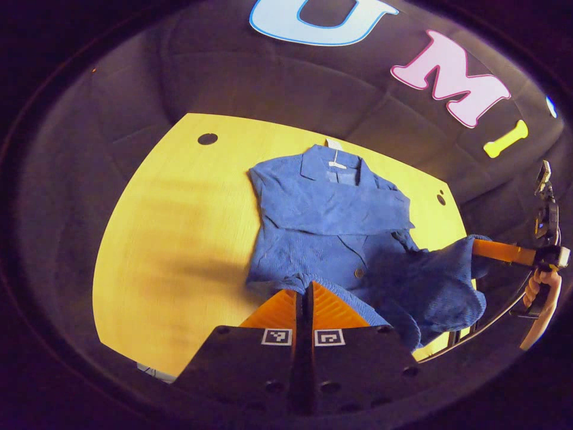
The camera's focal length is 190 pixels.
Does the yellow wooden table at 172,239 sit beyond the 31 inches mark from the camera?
No
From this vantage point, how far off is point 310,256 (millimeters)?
Roughly 339 millimeters from the viewpoint.
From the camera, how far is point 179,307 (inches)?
Roughly 10.0 inches from the viewpoint.
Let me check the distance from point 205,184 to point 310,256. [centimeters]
The distance is about 28.2 centimeters.
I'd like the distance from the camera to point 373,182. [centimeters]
It's about 46.7 centimeters away.
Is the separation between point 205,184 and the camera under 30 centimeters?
No
